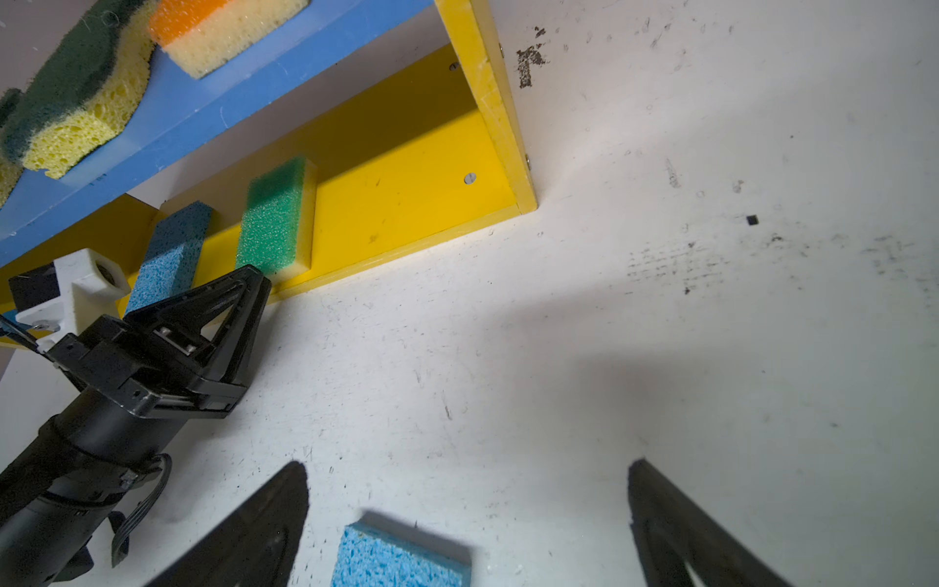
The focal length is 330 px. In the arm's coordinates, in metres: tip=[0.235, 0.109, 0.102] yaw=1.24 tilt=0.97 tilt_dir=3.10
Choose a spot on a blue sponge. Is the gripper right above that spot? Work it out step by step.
Blue sponge: at (379, 561)
Going straight down, the gripper lands at: (535, 465)
Gap right in the image ≈ -0.084 m
Gap up in the image ≈ -0.043 m
Image right, in the arm's axes = (cos(yaw), sin(yaw)) = (cos(1.24), sin(1.24)) = (0.325, 0.946)
Image up, in the arm's axes = (-sin(yaw), cos(yaw)) = (-0.946, 0.325)
Move = gap right * image right + gap up * image up = -0.084 * (0.325, 0.946) + (-0.043) * (-0.946, 0.325) = (0.013, -0.093) m
New position = tip + move = (0.235, 0.109) + (0.013, -0.093) = (0.248, 0.016) m
Distance to move = sqrt(0.013^2 + (-0.093)^2) = 0.094 m
Lined up (within 0.02 m)? 0.094 >= 0.02, so no
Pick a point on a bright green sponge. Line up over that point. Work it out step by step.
Bright green sponge: at (275, 243)
Going straight down, the gripper lands at: (535, 465)
Gap right in the image ≈ -0.198 m
Gap up in the image ≈ 0.158 m
Image right, in the arm's axes = (cos(yaw), sin(yaw)) = (cos(1.24), sin(1.24)) = (0.325, 0.946)
Image up, in the arm's axes = (-sin(yaw), cos(yaw)) = (-0.946, 0.325)
Move = gap right * image right + gap up * image up = -0.198 * (0.325, 0.946) + 0.158 * (-0.946, 0.325) = (-0.214, -0.136) m
New position = tip + move = (0.235, 0.109) + (-0.214, -0.136) = (0.021, -0.027) m
Distance to move = sqrt((-0.214)^2 + (-0.136)^2) = 0.254 m
Lined up already (within 0.02 m)? 0.254 >= 0.02, so no
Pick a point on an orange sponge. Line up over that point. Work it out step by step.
Orange sponge: at (203, 31)
Going straight down, the gripper lands at: (535, 465)
Gap right in the image ≈ -0.089 m
Gap up in the image ≈ 0.154 m
Image right, in the arm's axes = (cos(yaw), sin(yaw)) = (cos(1.24), sin(1.24)) = (0.325, 0.946)
Image up, in the arm's axes = (-sin(yaw), cos(yaw)) = (-0.946, 0.325)
Move = gap right * image right + gap up * image up = -0.089 * (0.325, 0.946) + 0.154 * (-0.946, 0.325) = (-0.175, -0.034) m
New position = tip + move = (0.235, 0.109) + (-0.175, -0.034) = (0.060, 0.075) m
Distance to move = sqrt((-0.175)^2 + (-0.034)^2) = 0.178 m
Lined up already (within 0.02 m)? 0.178 >= 0.02, so no
